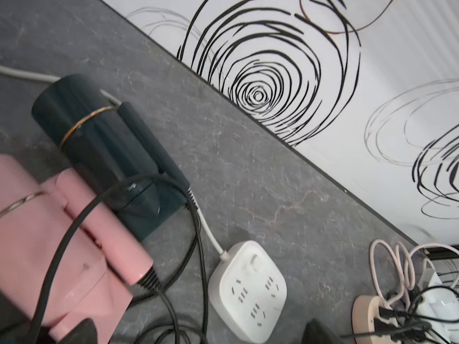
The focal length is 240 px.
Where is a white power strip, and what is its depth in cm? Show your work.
Pixel: (247, 287)
Opposite edges: (225, 262), (275, 324)
Size in pixels = √((275 - 225)² + (324 - 262)²) = 80 px
Physical size ≈ 10.1 cm
Depth = focal length · physical size / size in pixels = 240 · 10.1 / 80 = 30.3 cm
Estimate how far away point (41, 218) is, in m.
0.178
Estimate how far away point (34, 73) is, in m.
0.263
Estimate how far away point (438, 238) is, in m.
0.692
